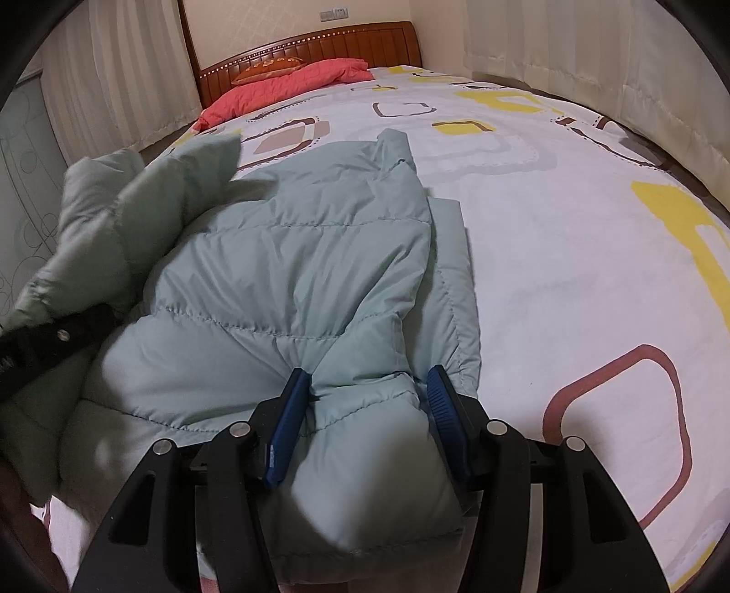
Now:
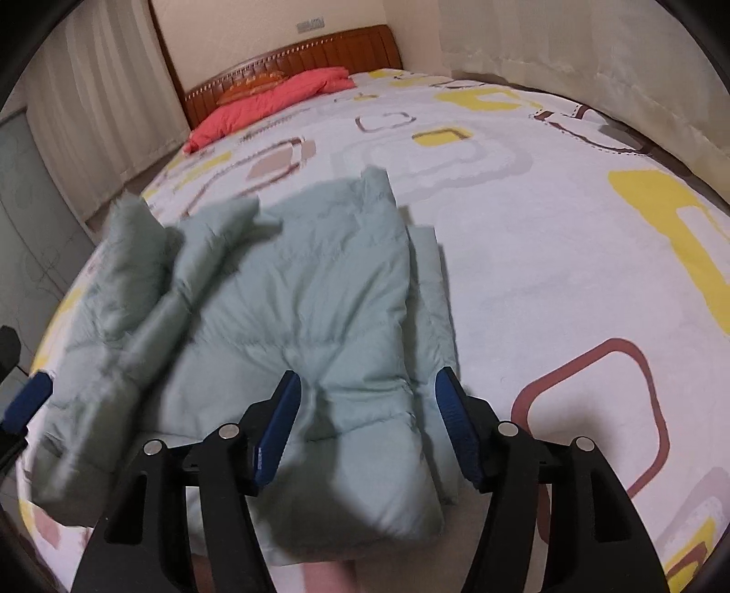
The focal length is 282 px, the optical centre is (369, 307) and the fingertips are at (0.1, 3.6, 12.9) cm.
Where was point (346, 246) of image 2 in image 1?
[356, 216]
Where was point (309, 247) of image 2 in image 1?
[311, 213]
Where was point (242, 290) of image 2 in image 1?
[228, 258]
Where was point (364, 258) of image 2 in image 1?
[377, 234]
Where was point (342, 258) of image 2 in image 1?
[350, 231]
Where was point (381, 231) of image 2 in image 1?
[399, 204]
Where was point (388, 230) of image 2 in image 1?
[406, 203]
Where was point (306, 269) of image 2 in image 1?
[307, 241]
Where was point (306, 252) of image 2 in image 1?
[308, 220]
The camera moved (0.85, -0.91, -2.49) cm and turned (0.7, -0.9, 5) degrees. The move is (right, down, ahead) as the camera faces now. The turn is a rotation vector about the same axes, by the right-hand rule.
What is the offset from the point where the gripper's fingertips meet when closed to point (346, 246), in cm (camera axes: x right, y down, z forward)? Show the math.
Same point in image 1: (356, 216)
Lens distortion: too large to triangulate
Estimated depth ≈ 16.3 cm
Right of the camera = (x − centre x) × depth ÷ focal length = (346 − 369) × 16.3 ÷ 282 = -1.3 cm
Down from the camera = (y − centre y) × depth ÷ focal length = (246 − 307) × 16.3 ÷ 282 = -3.5 cm
From the fingertips = (right, down, depth) − fingertips = (-1.3, -3.5, 16.3) − (0.1, 3.6, 12.9) = (-1.4, -7.1, 3.4) cm
If I closed now, would that point be between the fingertips? no
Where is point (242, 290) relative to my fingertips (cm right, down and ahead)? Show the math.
Same point in image 1: (228, 258)
Lens distortion: too large to triangulate
Estimated depth ≈ 15.9 cm
Right of the camera ≈ -7.7 cm
Down from the camera ≈ -1.0 cm
From the fingertips = (right, down, depth) − fingertips = (-7.7, -1.0, 15.9) − (0.1, 3.6, 12.9) = (-7.8, -4.6, 3.0) cm
If I closed now, would that point be between the fingertips? no
